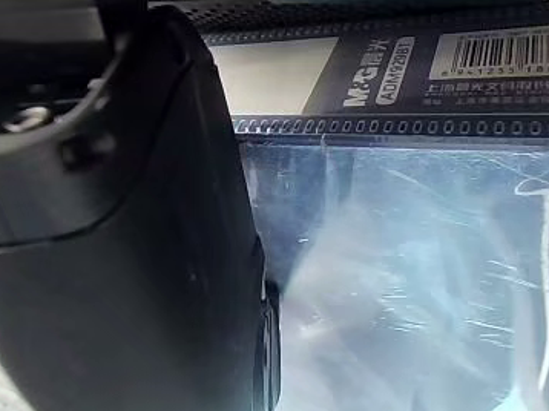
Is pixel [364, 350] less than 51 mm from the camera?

No

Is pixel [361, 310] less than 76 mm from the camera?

No

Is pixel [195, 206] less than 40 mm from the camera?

No

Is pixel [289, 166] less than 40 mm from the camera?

No

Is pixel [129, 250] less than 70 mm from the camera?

Yes

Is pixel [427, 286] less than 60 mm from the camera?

No

